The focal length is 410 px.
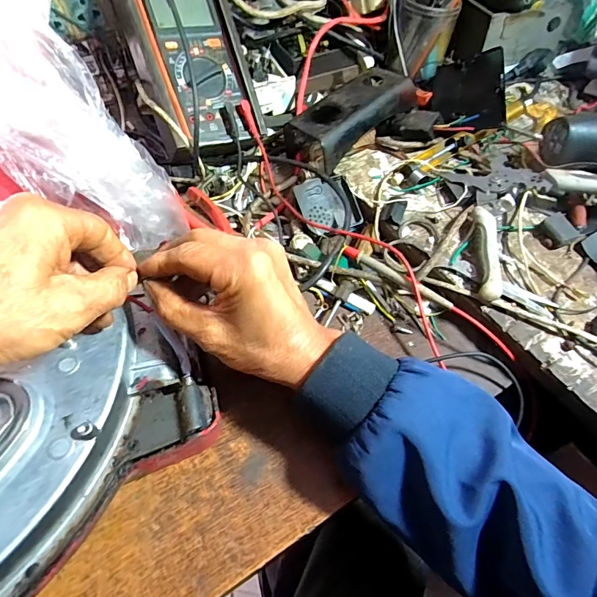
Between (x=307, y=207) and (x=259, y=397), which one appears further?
(x=307, y=207)

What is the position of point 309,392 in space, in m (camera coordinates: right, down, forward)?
(0.007, 0.060, 0.260)

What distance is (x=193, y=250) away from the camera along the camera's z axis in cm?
25.4

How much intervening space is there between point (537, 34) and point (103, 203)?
587 mm

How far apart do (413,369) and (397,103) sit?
0.333 m

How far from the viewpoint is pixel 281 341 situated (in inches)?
10.21

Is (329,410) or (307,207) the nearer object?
(329,410)

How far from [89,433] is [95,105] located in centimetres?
24.9

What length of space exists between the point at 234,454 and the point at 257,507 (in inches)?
1.60

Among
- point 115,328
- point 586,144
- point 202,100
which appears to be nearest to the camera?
point 115,328

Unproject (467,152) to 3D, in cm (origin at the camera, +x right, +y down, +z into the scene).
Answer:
(19.1, -16.4, 44.9)

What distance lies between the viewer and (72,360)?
0.904 feet

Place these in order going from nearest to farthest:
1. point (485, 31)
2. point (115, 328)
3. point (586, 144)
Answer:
point (115, 328)
point (586, 144)
point (485, 31)

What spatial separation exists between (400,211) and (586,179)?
0.167 meters

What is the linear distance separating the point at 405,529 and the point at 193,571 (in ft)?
0.456

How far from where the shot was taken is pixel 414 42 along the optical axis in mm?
543

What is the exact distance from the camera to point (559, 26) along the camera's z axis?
0.539m

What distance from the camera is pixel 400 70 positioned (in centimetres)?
56.4

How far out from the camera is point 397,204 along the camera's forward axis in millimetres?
396

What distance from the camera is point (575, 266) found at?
0.359 meters

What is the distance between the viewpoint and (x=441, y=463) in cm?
24.0

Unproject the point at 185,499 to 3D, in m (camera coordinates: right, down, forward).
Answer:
(-0.078, 0.141, 0.291)

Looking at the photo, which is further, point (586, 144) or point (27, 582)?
point (586, 144)
